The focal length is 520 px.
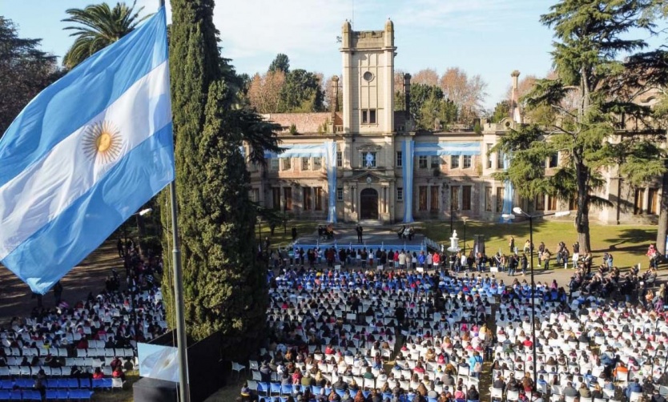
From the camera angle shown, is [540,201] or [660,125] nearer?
[660,125]

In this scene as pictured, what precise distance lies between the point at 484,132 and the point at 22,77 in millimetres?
38739

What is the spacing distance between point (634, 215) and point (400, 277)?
31269mm

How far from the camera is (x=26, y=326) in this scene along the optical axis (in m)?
22.9

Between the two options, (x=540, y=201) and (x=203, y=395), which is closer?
(x=203, y=395)

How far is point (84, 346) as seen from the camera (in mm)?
20000

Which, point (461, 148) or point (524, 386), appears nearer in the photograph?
point (524, 386)

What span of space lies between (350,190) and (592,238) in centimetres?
2164

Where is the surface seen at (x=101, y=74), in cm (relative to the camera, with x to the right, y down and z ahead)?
(-369, -201, 830)

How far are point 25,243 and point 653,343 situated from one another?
20.1 meters

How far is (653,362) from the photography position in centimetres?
1697

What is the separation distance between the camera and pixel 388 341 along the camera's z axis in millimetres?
20703

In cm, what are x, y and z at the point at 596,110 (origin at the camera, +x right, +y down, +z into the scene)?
(1642, -569, 3272)

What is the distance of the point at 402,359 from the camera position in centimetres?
1847

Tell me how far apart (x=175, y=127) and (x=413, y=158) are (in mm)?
36819

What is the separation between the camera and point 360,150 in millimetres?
50938

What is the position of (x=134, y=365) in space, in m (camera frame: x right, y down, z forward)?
(-7.55, 6.24, 19.83)

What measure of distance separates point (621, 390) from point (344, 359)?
8776 millimetres

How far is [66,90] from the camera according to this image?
805cm

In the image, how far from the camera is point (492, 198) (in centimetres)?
5125

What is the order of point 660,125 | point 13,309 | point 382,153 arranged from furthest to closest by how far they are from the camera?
point 382,153, point 660,125, point 13,309

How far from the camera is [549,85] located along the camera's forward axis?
35.0 m

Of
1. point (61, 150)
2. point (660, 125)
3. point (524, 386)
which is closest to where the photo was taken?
point (61, 150)
